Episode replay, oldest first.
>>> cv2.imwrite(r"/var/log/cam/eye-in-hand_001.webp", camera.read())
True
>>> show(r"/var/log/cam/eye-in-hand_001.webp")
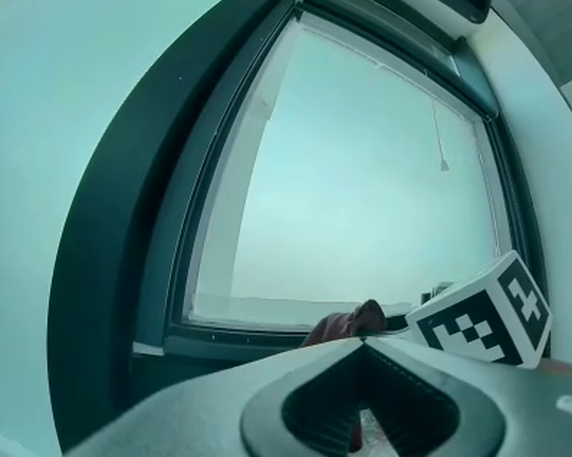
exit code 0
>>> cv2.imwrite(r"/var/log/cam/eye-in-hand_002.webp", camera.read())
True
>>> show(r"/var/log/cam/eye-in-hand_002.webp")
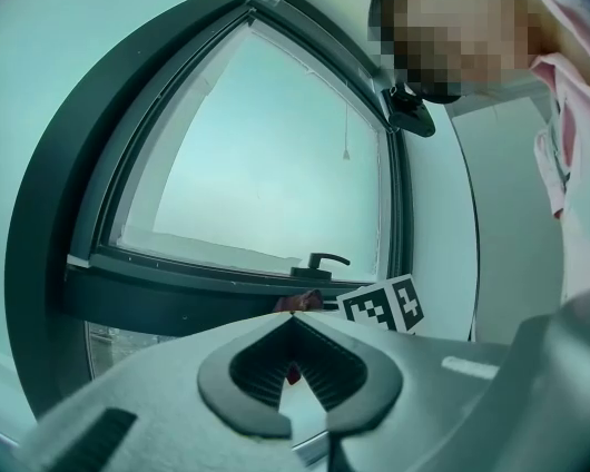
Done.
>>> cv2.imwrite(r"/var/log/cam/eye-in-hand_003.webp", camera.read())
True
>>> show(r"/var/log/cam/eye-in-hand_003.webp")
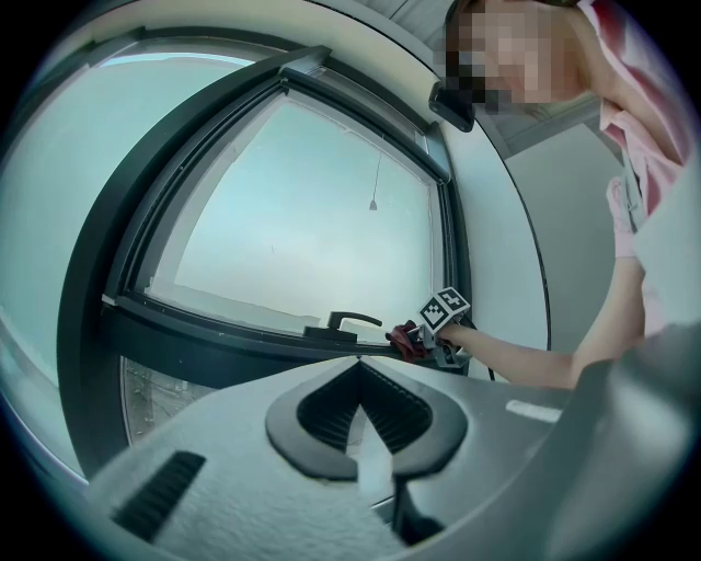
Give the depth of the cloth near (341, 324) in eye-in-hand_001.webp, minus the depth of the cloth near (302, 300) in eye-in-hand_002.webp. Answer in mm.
-65 millimetres
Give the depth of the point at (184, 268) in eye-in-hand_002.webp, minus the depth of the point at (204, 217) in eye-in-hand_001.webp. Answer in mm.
-97 millimetres
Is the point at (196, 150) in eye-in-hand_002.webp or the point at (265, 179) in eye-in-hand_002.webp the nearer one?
the point at (196, 150) in eye-in-hand_002.webp
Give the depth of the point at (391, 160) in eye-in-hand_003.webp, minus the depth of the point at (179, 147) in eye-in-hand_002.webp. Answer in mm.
367 millimetres
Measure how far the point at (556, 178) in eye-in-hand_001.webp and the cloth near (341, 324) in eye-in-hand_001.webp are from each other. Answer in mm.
819 millimetres
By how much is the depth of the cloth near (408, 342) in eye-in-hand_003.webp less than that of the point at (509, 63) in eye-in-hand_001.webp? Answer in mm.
107 millimetres
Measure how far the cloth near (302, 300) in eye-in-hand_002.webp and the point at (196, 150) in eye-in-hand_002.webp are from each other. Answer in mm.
334 millimetres
